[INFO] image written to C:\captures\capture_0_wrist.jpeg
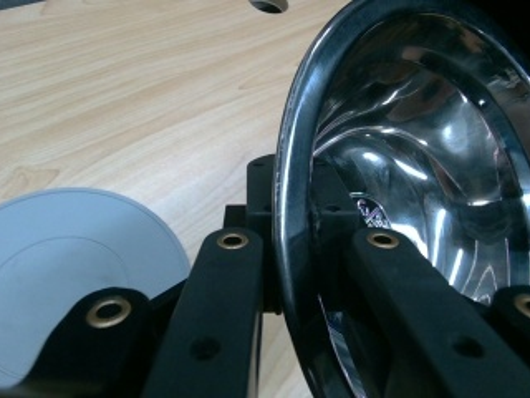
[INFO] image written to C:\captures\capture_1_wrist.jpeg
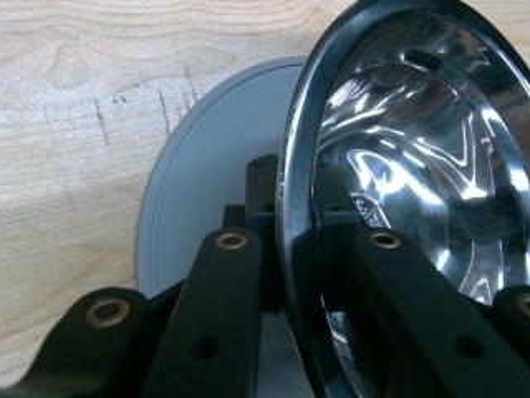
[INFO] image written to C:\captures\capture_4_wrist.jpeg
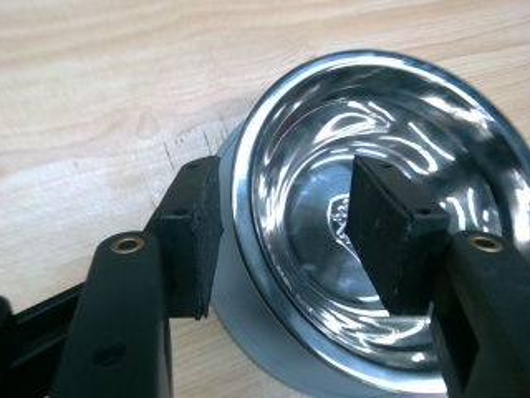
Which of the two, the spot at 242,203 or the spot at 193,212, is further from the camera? the spot at 242,203
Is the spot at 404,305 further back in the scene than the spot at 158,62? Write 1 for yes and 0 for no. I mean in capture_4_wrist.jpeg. 0
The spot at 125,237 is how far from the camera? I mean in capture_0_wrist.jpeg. around 24.4 cm
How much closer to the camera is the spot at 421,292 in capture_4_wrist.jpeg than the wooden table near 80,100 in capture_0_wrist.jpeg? 20.8 cm
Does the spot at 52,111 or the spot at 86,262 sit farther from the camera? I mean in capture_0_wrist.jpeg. the spot at 52,111
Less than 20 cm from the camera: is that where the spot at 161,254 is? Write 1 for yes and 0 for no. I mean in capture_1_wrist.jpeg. 1
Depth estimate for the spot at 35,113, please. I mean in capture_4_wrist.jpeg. around 18.0 cm
